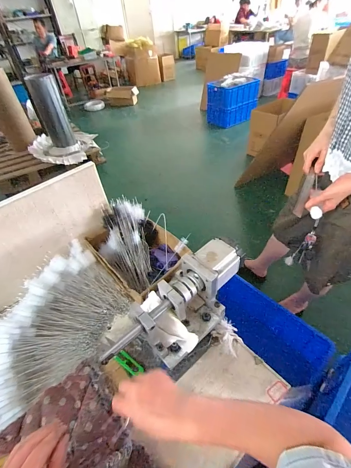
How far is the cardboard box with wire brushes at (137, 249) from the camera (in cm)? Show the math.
Edges: (101, 209), (174, 275)
Real size ≈ 27.4 cm
Apparent size = √((174 − 101)² + (275 − 209)²) = 98 px
Focal length ≈ 240 px
Distance from the camera = focal length × real size ÷ apparent size = 240 × 27.4 ÷ 98 = 67.1 cm
